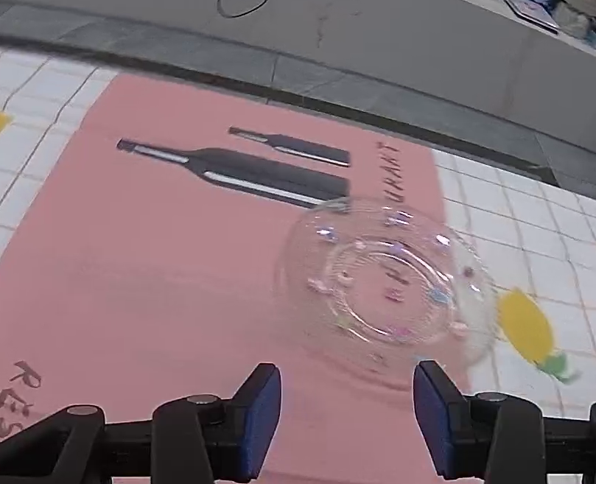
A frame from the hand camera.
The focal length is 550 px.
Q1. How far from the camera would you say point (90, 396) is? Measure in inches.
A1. Roughly 9.9 in.

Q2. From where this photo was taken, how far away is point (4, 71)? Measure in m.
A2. 0.409 m or so.

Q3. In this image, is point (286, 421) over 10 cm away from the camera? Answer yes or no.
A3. yes

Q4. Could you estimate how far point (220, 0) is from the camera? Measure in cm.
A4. Point (220, 0) sits about 128.6 cm away.

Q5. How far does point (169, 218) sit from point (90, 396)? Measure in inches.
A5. approx 5.2 in

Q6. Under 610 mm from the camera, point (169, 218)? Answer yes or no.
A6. yes

